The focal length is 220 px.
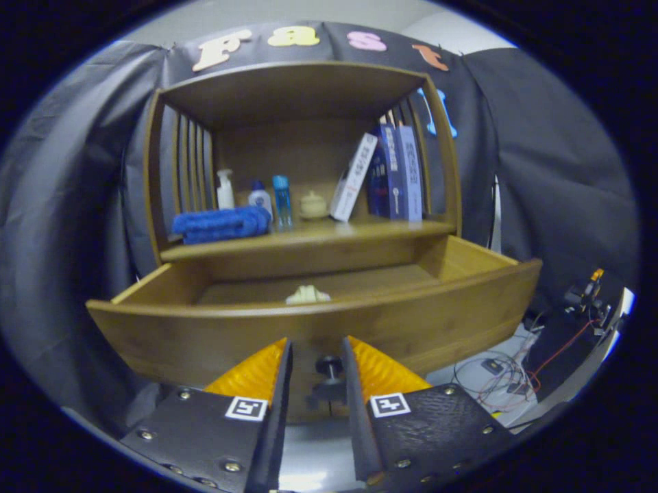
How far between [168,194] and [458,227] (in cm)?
84.9

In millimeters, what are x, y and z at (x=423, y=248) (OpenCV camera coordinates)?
(206, 4, 456)

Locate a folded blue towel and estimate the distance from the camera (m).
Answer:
[221,224], 0.352 m

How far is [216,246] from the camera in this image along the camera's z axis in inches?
13.24

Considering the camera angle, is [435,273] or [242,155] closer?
[435,273]

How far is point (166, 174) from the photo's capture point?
1.967 feet

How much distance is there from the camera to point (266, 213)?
0.43 metres

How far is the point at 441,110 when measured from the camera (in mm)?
315

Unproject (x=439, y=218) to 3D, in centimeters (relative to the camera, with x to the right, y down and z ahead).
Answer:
(22.4, -6.7, 41.3)

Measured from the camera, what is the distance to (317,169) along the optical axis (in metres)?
0.64

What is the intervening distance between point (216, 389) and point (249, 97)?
0.58 metres

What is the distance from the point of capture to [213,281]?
0.45 metres

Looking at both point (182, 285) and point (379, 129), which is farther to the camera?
point (379, 129)

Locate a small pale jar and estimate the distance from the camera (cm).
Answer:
(313, 205), 55.2 cm

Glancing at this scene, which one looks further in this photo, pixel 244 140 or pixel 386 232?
pixel 244 140

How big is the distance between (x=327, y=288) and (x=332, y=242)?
123mm

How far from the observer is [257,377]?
3.22 inches

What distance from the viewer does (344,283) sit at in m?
0.42

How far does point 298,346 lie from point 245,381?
0.06 m
